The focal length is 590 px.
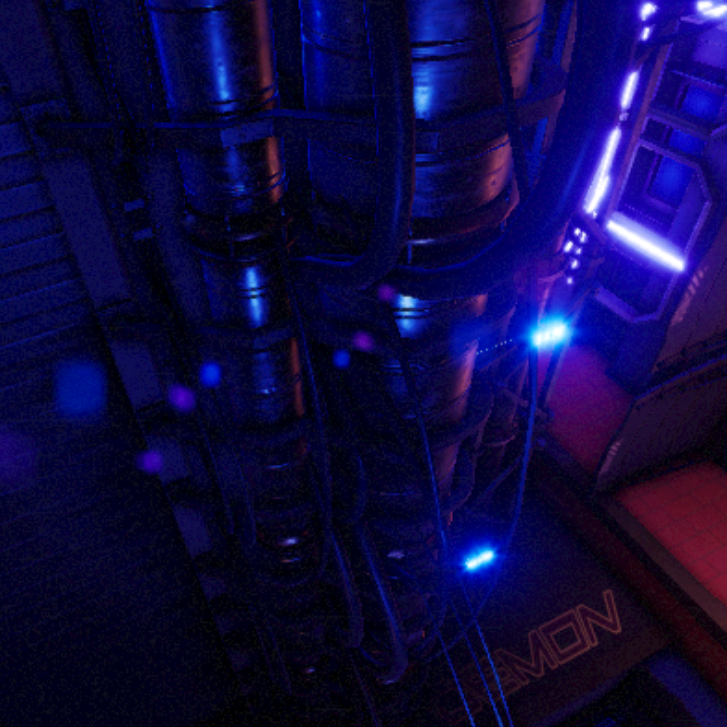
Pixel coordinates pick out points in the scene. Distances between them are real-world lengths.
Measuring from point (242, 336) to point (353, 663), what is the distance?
22.4 feet

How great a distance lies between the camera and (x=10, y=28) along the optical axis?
390 cm

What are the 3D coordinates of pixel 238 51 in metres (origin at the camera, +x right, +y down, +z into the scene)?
(-0.87, -2.13, 3.97)

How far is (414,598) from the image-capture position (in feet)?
31.4

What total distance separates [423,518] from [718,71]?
13.7m

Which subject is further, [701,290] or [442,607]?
[701,290]

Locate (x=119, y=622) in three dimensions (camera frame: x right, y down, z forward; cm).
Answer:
(-429, 451, 985)

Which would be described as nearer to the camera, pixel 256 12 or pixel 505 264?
pixel 505 264

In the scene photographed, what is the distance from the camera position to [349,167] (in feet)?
14.9

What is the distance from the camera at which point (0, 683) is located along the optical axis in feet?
30.4

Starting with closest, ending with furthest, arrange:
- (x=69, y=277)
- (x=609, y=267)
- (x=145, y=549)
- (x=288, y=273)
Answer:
(x=288, y=273) < (x=69, y=277) < (x=145, y=549) < (x=609, y=267)

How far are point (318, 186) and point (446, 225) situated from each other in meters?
1.13

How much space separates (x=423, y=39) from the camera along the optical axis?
3.83 meters

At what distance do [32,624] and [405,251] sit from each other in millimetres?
8376

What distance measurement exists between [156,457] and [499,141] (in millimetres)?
5332

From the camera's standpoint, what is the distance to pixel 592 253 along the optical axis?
12.2m

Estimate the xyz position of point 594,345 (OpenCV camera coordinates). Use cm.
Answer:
(772, -61, 2165)

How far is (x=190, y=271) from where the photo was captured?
19.5 feet

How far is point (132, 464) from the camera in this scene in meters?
7.67

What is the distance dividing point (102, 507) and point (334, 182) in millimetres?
5784

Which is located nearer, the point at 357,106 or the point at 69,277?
the point at 357,106

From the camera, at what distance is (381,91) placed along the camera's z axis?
2.98 metres

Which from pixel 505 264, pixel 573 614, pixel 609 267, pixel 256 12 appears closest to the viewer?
pixel 505 264
